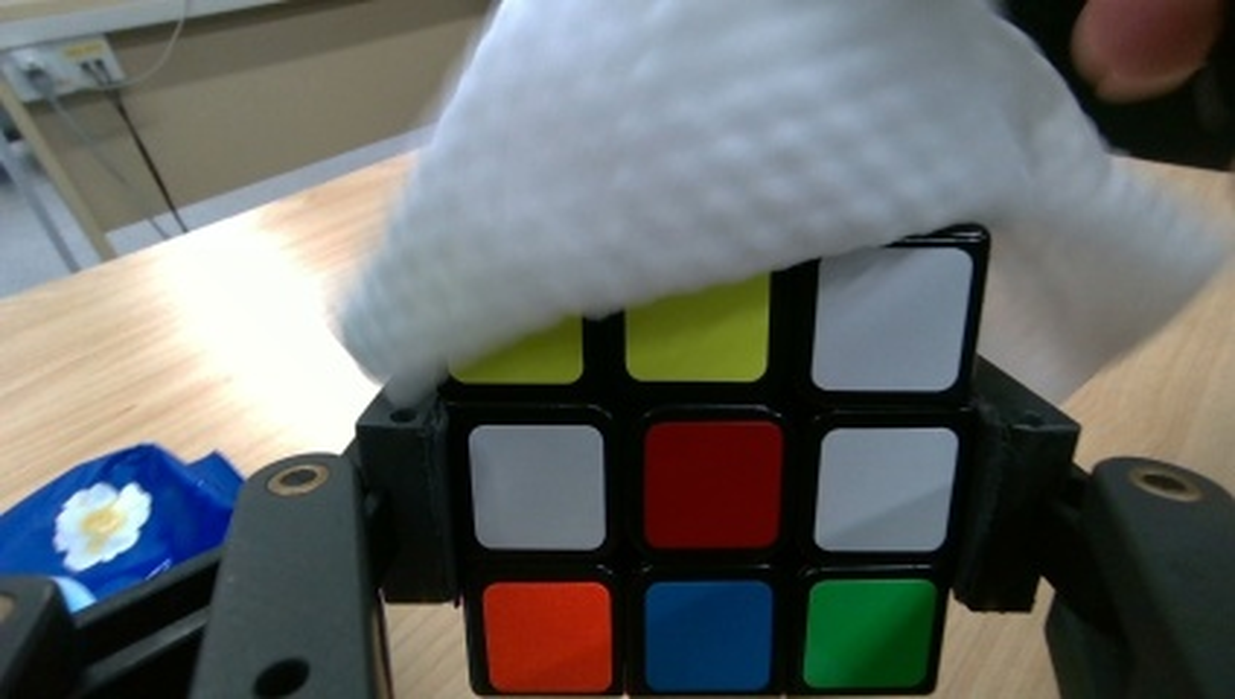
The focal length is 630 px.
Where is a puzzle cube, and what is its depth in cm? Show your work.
Pixel: (712, 482)
Opposite edges: (451, 467), (972, 459)
Size in the image = sqrt((972 - 451)**2 + (467 - 459)**2) = 521 px
Actual size ~ 6.2 cm
Distance from the camera = focal length * actual size / size in the image = 630 * 6.2 / 521 = 7.5 cm
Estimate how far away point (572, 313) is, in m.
0.072
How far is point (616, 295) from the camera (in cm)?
7.2
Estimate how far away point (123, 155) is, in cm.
124.1
